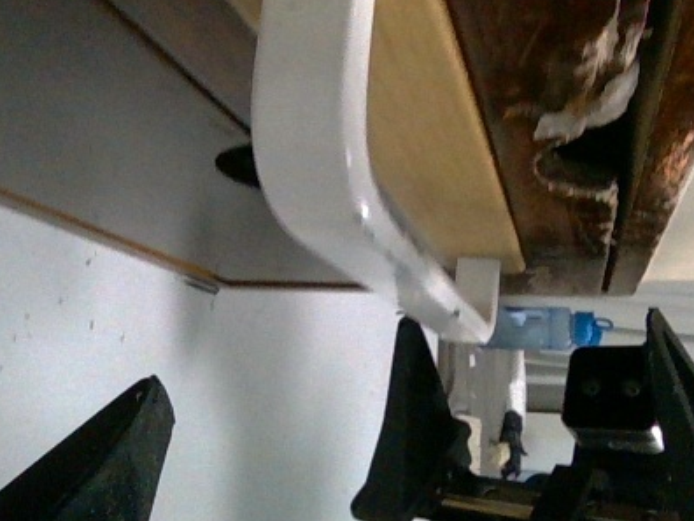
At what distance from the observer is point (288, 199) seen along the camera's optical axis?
0.089 metres

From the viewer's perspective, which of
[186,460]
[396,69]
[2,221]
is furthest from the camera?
[186,460]

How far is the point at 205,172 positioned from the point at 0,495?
0.117 m

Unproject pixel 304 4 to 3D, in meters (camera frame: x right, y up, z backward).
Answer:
(-0.005, 0.031, -0.084)

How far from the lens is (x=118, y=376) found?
0.291m

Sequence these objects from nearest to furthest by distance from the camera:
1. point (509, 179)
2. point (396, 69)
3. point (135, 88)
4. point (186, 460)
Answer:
1. point (396, 69)
2. point (135, 88)
3. point (509, 179)
4. point (186, 460)

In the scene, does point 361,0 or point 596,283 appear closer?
point 361,0

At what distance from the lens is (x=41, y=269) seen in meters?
0.249

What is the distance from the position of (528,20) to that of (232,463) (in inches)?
13.21

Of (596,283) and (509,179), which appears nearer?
(509,179)

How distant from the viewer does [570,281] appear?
0.249 m

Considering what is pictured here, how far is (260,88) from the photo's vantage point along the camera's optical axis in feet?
0.279

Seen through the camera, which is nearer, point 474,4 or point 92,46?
point 474,4

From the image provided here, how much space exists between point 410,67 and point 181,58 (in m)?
0.041

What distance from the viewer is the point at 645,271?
239mm

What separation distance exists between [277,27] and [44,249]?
0.637ft

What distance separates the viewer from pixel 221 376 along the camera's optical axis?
0.373m

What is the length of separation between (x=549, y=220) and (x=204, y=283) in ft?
0.674

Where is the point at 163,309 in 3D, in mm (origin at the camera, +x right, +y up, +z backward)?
(-83, -22, -321)

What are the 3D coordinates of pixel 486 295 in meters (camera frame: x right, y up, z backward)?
(0.044, -0.011, -0.218)

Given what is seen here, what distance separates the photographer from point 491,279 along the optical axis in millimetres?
222

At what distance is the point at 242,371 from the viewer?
39.8 cm

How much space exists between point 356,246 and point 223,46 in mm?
41
